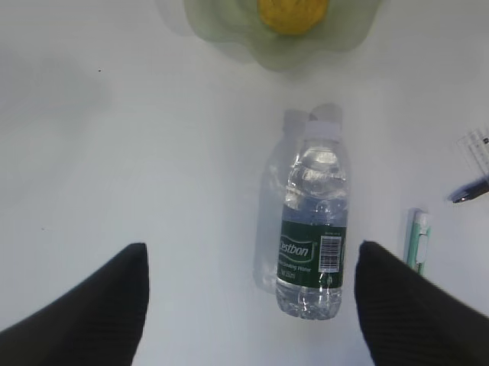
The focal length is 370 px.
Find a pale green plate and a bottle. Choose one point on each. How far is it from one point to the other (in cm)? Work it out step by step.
Pale green plate: pixel (218, 20), depth ≈ 37.6 cm
Bottle: pixel (315, 213), depth ≈ 32.6 cm
Offset in the image plane ≈ 20.7 cm
Depth offset = 37.6 − 32.6 = 5.0 cm
Straight-line distance = √(offset in the image plane² + depth offset²) = √(20.7² + 5.0²) = 21.3 cm
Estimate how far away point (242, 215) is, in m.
0.38
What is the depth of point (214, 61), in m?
0.38
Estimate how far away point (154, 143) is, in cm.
37.1
